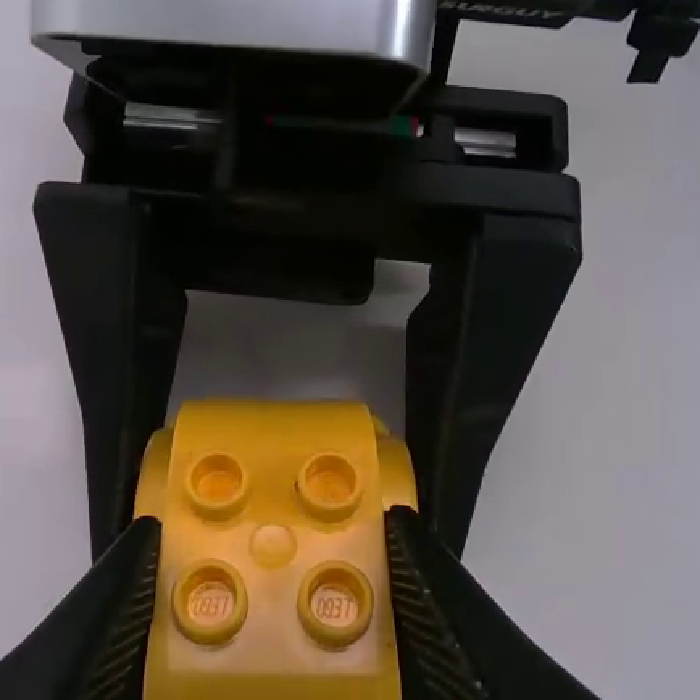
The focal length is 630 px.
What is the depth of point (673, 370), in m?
0.17
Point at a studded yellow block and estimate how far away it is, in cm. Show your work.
Pixel: (268, 494)
Edges: (162, 550), (384, 550)
Span in pixels = 384 − 162 = 222 px
Real span ≈ 3.0 cm
Depth = focal length × real span / span in pixels = 630 × 3.0 / 222 = 8.5 cm
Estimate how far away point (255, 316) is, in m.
0.18
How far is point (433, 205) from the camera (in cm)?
11.2
